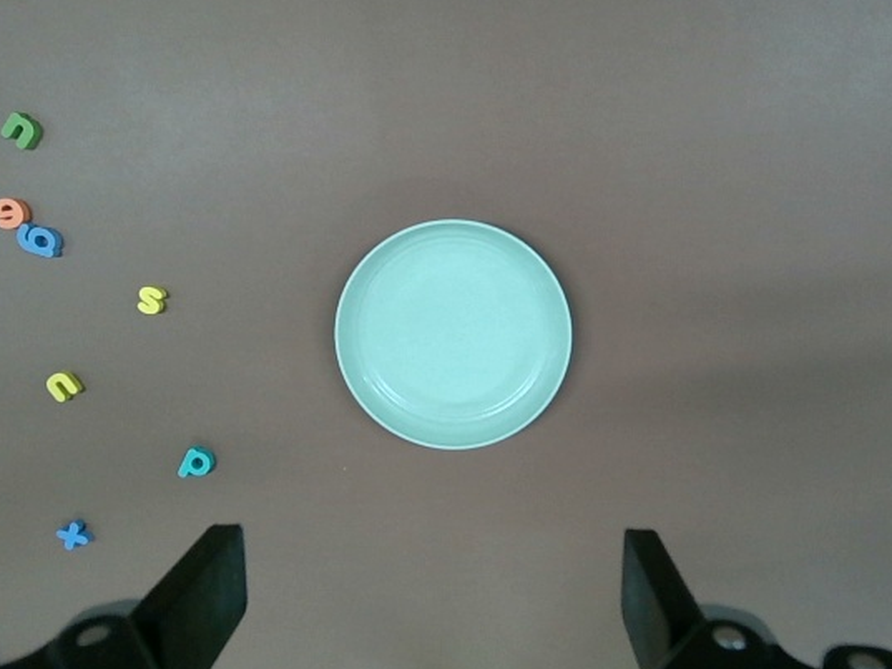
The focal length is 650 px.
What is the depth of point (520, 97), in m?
0.522
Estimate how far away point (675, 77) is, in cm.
51.6
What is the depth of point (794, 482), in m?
0.585
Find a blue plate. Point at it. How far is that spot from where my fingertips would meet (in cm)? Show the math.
Where the fingertips would meet: pixel (440, 543), depth ≈ 16.4 cm
Blue plate: pixel (454, 316), depth ≈ 55.5 cm
Ahead = object depth − fingertip depth = 55.5 − 16.4 = 39.1 cm
Right of the fingertips ≈ -1.4 cm
Down from the fingertips ≈ -5.4 cm
Total distance = √(ahead² + right² + down²) = √(39.1² + (-1.4)² + (-5.4)²) = 39.5 cm
